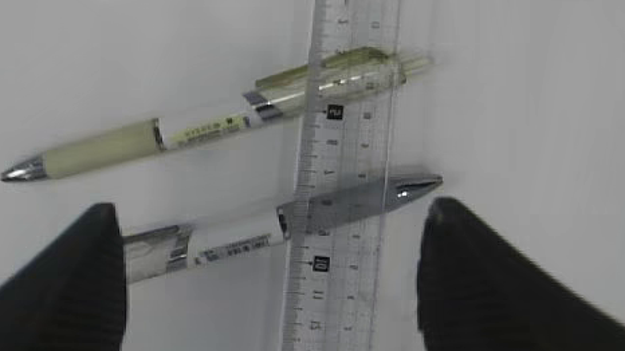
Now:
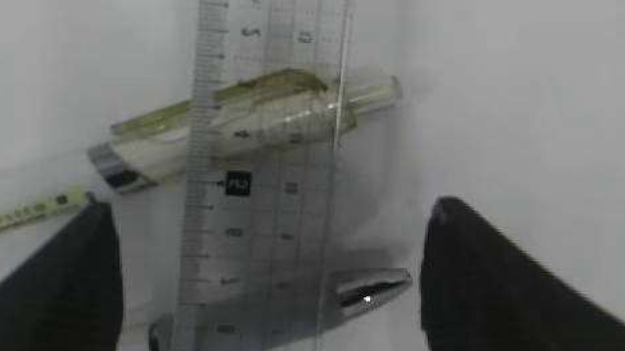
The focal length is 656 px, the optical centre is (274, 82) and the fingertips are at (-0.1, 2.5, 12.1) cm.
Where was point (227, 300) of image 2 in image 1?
[327, 184]
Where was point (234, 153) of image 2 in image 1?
[332, 94]
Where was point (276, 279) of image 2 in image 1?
[358, 172]
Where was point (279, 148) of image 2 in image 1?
[360, 91]
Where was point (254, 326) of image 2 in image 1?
[343, 201]
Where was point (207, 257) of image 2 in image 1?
[315, 157]
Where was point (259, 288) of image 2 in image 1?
[347, 177]
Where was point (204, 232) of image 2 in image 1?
[313, 141]
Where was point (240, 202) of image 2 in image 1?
[336, 124]
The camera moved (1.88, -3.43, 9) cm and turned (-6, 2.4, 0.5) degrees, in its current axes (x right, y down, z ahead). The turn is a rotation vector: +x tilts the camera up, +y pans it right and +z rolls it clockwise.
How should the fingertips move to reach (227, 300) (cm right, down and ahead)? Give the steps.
Same point in image 1: (327, 184)
Lens distortion: small
Without the rotation = (327, 184) rotated by (6, -2.4, -0.5) degrees = (300, 114)
Shift in y = 114 − 300 = -186 px
Pixels from centre = 114 − 82 = 32 px
Depth = (focal length × move down − pixels from centre × move ahead) / shift = (656 × (-3.43) − 32 × 9) / (-186) = (-2250.08 − 288) / (-186) = -2538.08 / (-186) = 13.6 cm
Right of the camera = (x − centre x) × depth / focal length = (227 − 274) × 13.6 / 656 = -1.0 cm
Down from the camera = (y − centre y) × depth / focal length = (300 − 82) × 13.6 / 656 = 4.5 cm
From the fingertips = (right, down, depth) − fingertips = (-1.0, 4.5, 13.6) − (-0.1, 2.5, 12.1) = (-0.9, 2.0, 1.5) cm
Would closing now pinch that exact spot? no
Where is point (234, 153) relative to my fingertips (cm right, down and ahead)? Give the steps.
Same point in image 1: (332, 94)
Lens distortion: small
Without the rotation = (332, 94) rotated by (6, -2.4, -0.5) degrees = (304, 25)
Shift in y = 25 − 153 = -128 px
Pixels from centre = 25 − 82 = -57 px
Depth = (focal length × move down − pixels from centre × move ahead) / shift = (656 × (-3.43) − (-57) × 9) / (-128) = (-2250.08 − (-513)) / (-128) = -1737.08 / (-128) = 13.6 cm
Right of the camera = (x − centre x) × depth / focal length = (234 − 274) × 13.6 / 656 = -0.8 cm
Down from the camera = (y − centre y) × depth / focal length = (153 − 82) × 13.6 / 656 = 1.5 cm
From the fingertips = (right, down, depth) − fingertips = (-0.8, 1.5, 13.6) − (-0.1, 2.5, 12.1) = (-0.7, -1.0, 1.5) cm
Would closing now pinch that exact spot? no
